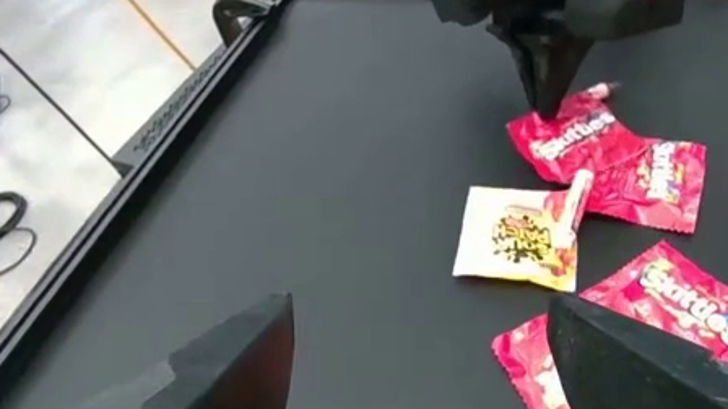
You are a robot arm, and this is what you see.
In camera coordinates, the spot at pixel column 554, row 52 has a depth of 37.1 cm.
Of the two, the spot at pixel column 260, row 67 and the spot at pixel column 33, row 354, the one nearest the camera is the spot at pixel column 33, row 354.
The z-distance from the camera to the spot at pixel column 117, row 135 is 211.1 cm.
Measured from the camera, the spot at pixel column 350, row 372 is 31.6 cm away.
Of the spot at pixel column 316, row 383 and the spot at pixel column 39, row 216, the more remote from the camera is the spot at pixel column 39, row 216.
